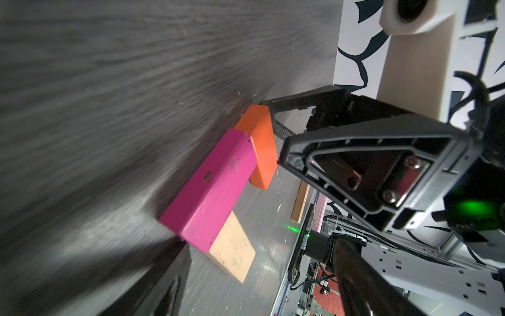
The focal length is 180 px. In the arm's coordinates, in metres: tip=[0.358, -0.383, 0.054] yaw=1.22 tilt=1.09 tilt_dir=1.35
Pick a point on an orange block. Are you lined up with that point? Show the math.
Orange block: pixel (255, 123)
Going straight down, the gripper lands at: (225, 236)
Gap right in the image ≈ 0.033 m
Gap up in the image ≈ 0.058 m
Image right, in the arm's axes = (cos(yaw), sin(yaw)) = (cos(1.22), sin(1.22)) = (0.344, 0.939)
Image up, in the arm's axes = (-sin(yaw), cos(yaw)) = (-0.939, 0.344)
Move = gap right × image right + gap up × image up = 0.033 × (0.344, 0.939) + 0.058 × (-0.939, 0.344) = (-0.043, 0.051) m
Target = tip + move = (0.358, -0.383) + (-0.043, 0.051) = (0.315, -0.332) m
Length of the move = √((-0.043)² + 0.051²) = 0.067 m
Lined up (within 0.02 m)? 0.067 ≥ 0.02, so no
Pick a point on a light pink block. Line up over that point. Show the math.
Light pink block: pixel (197, 213)
Going straight down, the gripper lands at: (225, 236)
Gap right in the image ≈ -0.020 m
Gap up in the image ≈ 0.031 m
Image right, in the arm's axes = (cos(yaw), sin(yaw)) = (cos(1.22), sin(1.22)) = (0.344, 0.939)
Image up, in the arm's axes = (-sin(yaw), cos(yaw)) = (-0.939, 0.344)
Move = gap right × image right + gap up × image up = -0.020 × (0.344, 0.939) + 0.031 × (-0.939, 0.344) = (-0.036, -0.008) m
Target = tip + move = (0.358, -0.383) + (-0.036, -0.008) = (0.322, -0.391) m
Length of the move = √((-0.036)² + (-0.008)²) = 0.037 m
Lined up before the move (within 0.02 m)? 0.037 ≥ 0.02, so no
